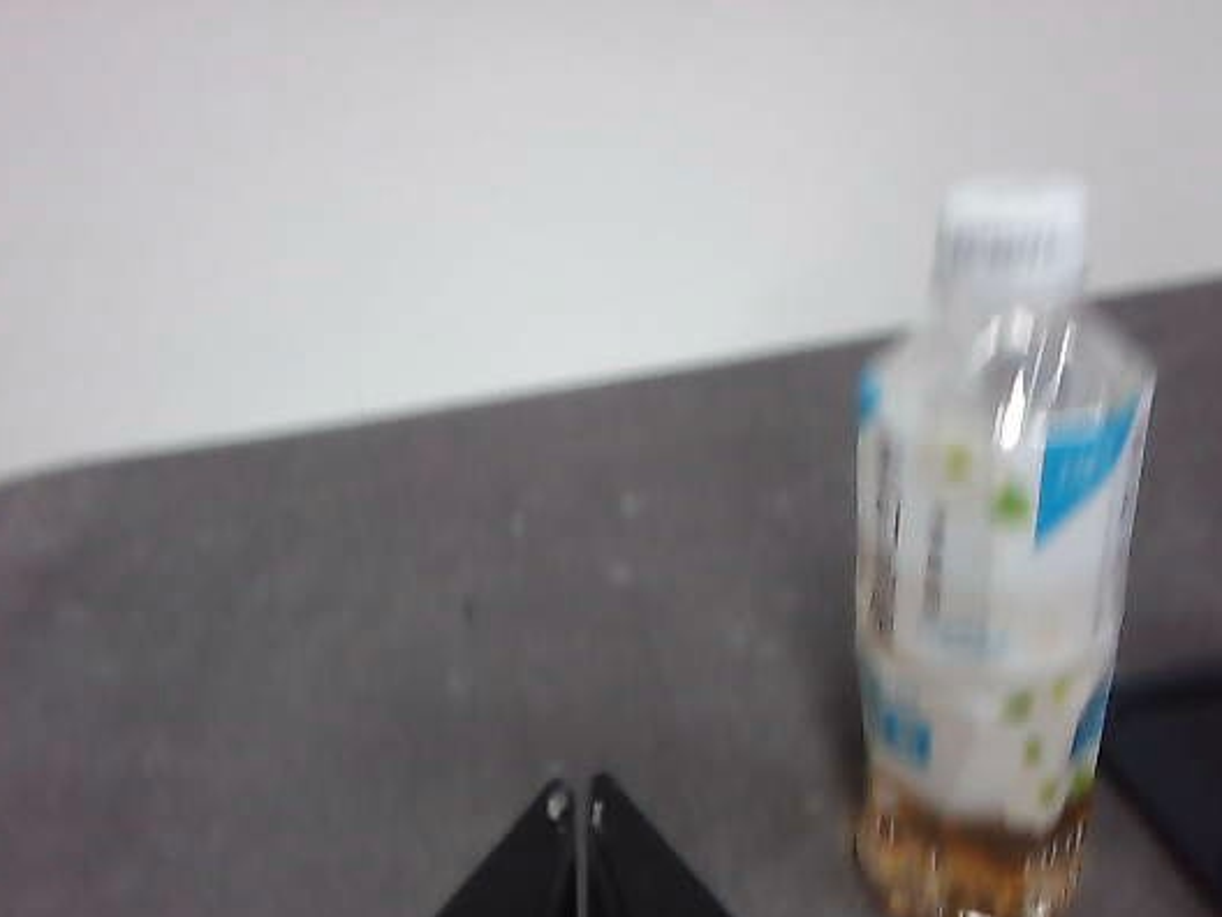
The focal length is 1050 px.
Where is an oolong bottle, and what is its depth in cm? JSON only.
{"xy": [991, 568], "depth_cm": 22.9}
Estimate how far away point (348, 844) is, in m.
0.375
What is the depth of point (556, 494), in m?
0.590
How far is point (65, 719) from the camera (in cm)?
46.7
